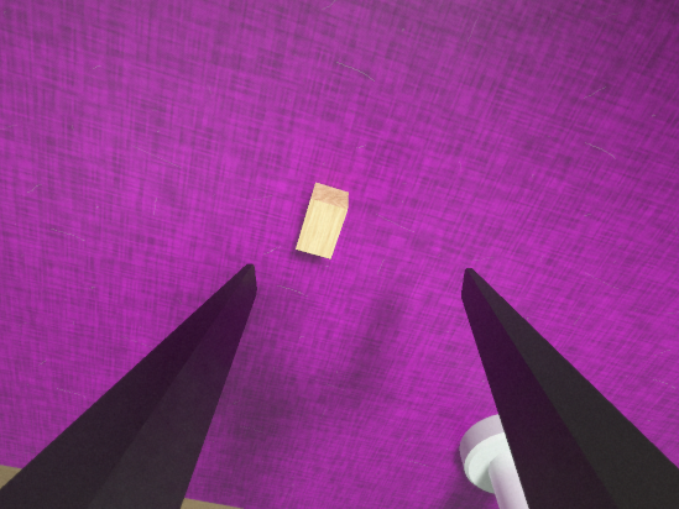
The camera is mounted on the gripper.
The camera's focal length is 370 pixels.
Wrist-cam up/down from the gripper's centerline toward the block	up
TCP advance needed to reach the block	4.6 centimeters
fingers closest to the spot at (593, 371) or the spot at (82, 132)	the spot at (82, 132)
the spot at (271, 315) from gripper fingertips	13.3 centimeters
left/right shift for the block	left 2.2 centimeters
